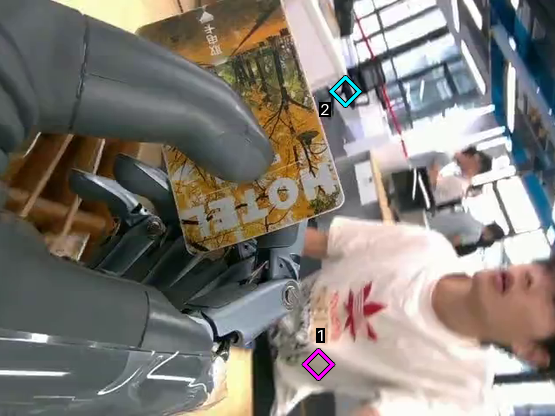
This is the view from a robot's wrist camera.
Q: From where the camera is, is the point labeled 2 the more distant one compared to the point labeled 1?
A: Yes.
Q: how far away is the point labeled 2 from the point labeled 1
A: 398.5 centimeters.
